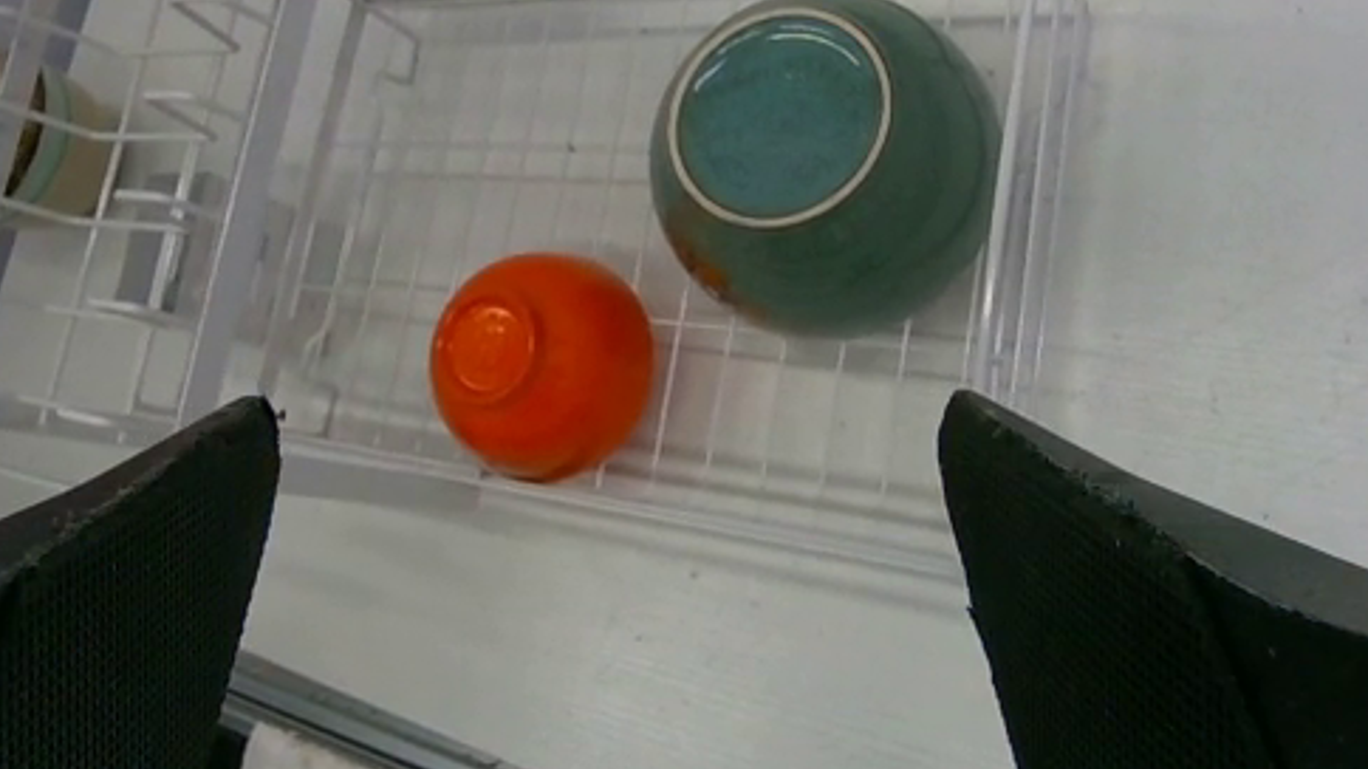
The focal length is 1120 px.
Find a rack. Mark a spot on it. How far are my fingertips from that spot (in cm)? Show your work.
Where the fingertips would meet: pixel (608, 397), depth: about 14.9 cm
Rack: pixel (736, 518), depth: about 51.1 cm
Forward = object depth - fingertip depth = 51.1 - 14.9 = 36.2 cm
Right of the fingertips: about 5.5 cm
Down from the fingertips: about 9.9 cm
Straight-line distance = sqrt(forward^2 + right^2 + down^2) = sqrt(36.2^2 + 5.5^2 + 9.9^2) = 37.9 cm
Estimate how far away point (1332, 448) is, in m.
0.419
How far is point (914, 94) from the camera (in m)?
0.418
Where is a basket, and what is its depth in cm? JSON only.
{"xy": [719, 425], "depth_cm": 52.7}
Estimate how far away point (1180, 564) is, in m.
0.087
